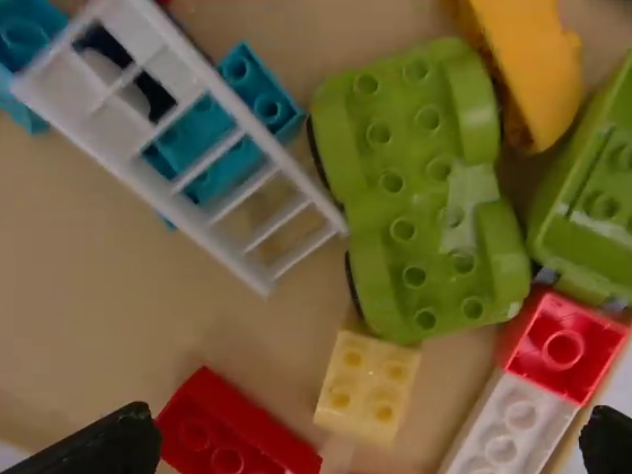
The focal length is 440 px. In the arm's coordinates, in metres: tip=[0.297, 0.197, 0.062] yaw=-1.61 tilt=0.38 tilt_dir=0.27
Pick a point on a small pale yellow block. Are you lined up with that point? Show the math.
Small pale yellow block: at (368, 385)
Spot straight below the gripper: (390, 344)
Gap right in the image ≈ -0.008 m
Gap up in the image ≈ -0.016 m
Image right, in the arm's axes = (cos(yaw), sin(yaw)) = (cos(-1.61), sin(-1.61)) = (-0.039, -0.999)
Image up, in the arm's axes = (-sin(yaw), cos(yaw)) = (0.999, -0.039)
Move = gap right * image right + gap up * image up = -0.008 * (-0.039, -0.999) + (-0.016) * (0.999, -0.039) = (-0.016, 0.009) m
New position = tip + move = (0.297, 0.197) + (-0.016, 0.009) = (0.281, 0.206) m
Distance to move = sqrt((-0.016)^2 + 0.009^2) = 0.018 m
Lined up (within 0.02 m)? 0.018 < 0.02, so yes
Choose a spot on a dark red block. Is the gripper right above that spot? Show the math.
Dark red block: at (238, 451)
Spot straight below the gripper: (390, 344)
Gap right in the image ≈ -0.059 m
Gap up in the image ≈ -0.043 m
Image right, in the arm's axes = (cos(yaw), sin(yaw)) = (cos(-1.61), sin(-1.61)) = (-0.039, -0.999)
Image up, in the arm's axes = (-sin(yaw), cos(yaw)) = (0.999, -0.039)
Move = gap right * image right + gap up * image up = -0.059 * (-0.039, -0.999) + (-0.043) * (0.999, -0.039) = (-0.041, 0.061) m
New position = tip + move = (0.297, 0.197) + (-0.041, 0.061) = (0.256, 0.258) m
Distance to move = sqrt((-0.041)^2 + 0.061^2) = 0.073 m
Lined up (within 0.02 m)? 0.073 >= 0.02, so no
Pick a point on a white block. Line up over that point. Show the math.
White block: at (489, 451)
Spot straight below the gripper: (390, 344)
Gap right in the image ≈ 0.039 m
Gap up in the image ≈ -0.046 m
Image right, in the arm's axes = (cos(yaw), sin(yaw)) = (cos(-1.61), sin(-1.61)) = (-0.039, -0.999)
Image up, in the arm's axes = (-sin(yaw), cos(yaw)) = (0.999, -0.039)
Move = gap right * image right + gap up * image up = 0.039 * (-0.039, -0.999) + (-0.046) * (0.999, -0.039) = (-0.047, -0.037) m
New position = tip + move = (0.297, 0.197) + (-0.047, -0.037) = (0.250, 0.160) m
Distance to move = sqrt((-0.047)^2 + (-0.037)^2) = 0.060 m
Already lined up (within 0.02 m)? 0.060 >= 0.02, so no
